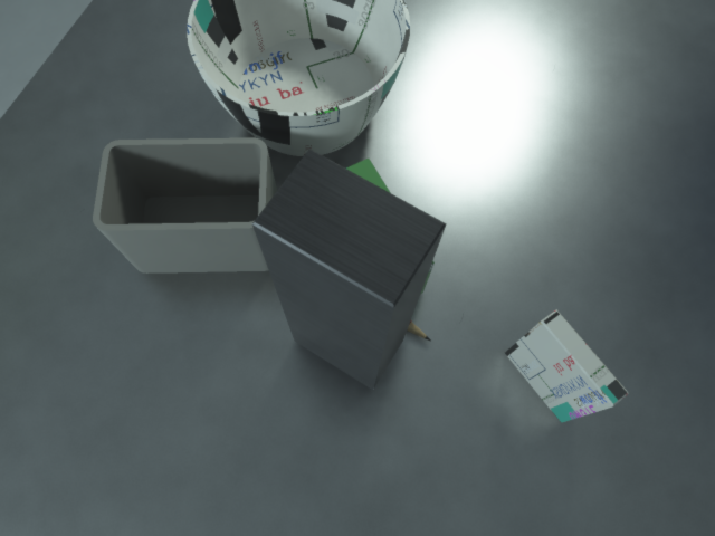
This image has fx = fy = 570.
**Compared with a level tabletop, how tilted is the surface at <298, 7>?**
~73 deg.

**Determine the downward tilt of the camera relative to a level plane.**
~69 deg.

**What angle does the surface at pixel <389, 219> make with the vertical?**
~90 deg.

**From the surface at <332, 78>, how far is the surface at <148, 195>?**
~15.0 cm.

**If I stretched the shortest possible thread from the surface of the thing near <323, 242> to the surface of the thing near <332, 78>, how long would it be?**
~8.1 cm.

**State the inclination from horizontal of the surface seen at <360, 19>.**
~73 deg.

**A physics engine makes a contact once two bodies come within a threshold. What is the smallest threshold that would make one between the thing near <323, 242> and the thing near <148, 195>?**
~3.7 cm.

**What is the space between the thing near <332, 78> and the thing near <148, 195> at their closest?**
~1.2 cm.

